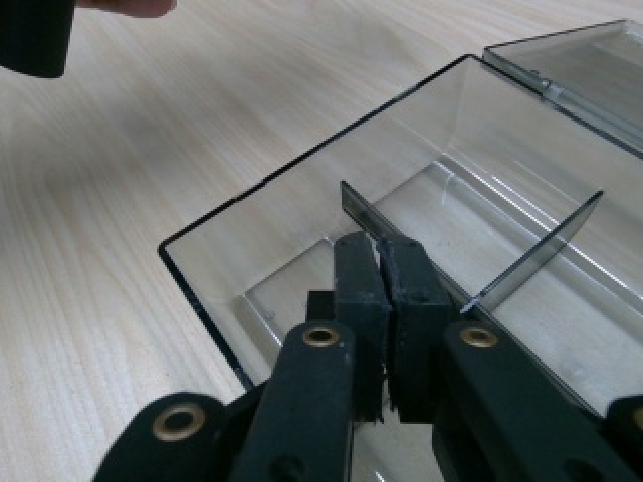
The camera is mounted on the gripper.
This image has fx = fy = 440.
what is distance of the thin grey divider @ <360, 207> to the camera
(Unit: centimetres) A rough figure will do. Somewhere near 15 cm.
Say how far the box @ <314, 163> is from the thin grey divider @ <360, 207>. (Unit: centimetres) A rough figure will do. They're about 3 cm apart.
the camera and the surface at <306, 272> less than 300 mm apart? Yes
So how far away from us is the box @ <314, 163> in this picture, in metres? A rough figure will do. The camera is 0.13 m from the box @ <314, 163>.
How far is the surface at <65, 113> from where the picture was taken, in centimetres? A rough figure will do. Depth: 23 cm.
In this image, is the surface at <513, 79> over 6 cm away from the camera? Yes
